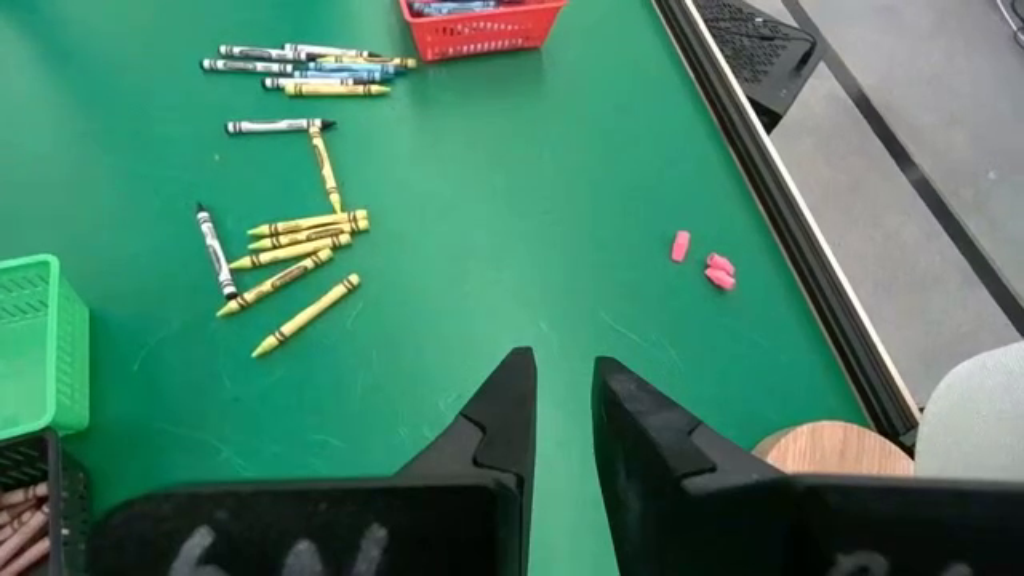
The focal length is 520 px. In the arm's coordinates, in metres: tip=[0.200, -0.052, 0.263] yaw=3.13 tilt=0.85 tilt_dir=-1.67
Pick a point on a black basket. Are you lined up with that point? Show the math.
Black basket: at (37, 463)
Spot straight below the gripper: (496, 495)
Gap right in the picture: about -0.269 m
Gap up in the picture: about 0.009 m
Picture right, in the arm's axes = (cos(yaw), sin(yaw)) = (cos(3.13), sin(3.13)) = (-1.000, 0.012)
Picture up, in the arm's axes = (-sin(yaw), cos(yaw)) = (-0.012, -1.000)
Move = gap right * picture right + gap up * picture up = -0.269 * (-1.000, 0.012) + 0.009 * (-0.012, -1.000) = (0.269, -0.012) m
Target = tip + move = (0.200, -0.052) + (0.269, -0.012) = (0.469, -0.064) m
Distance to move = sqrt(0.269^2 + (-0.012)^2) = 0.269 m
Lined up (within 0.02 m)? 0.269 >= 0.02, so no
